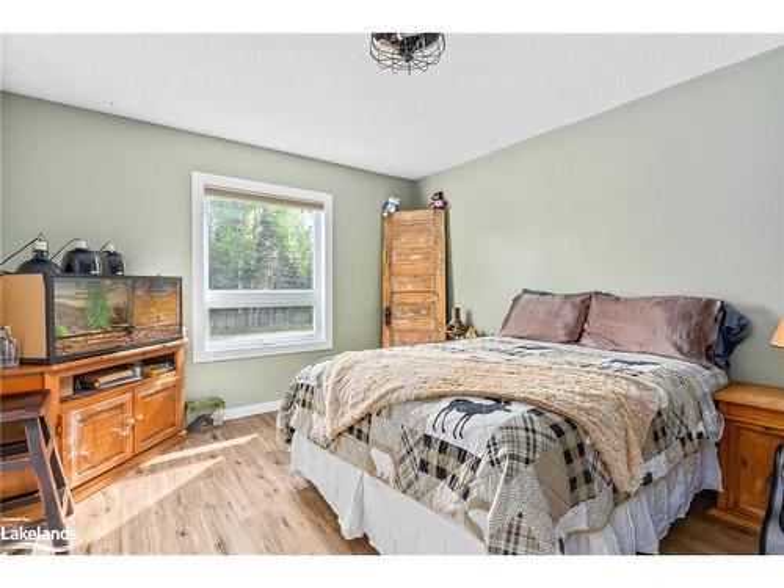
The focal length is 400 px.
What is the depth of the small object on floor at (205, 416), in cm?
328.1
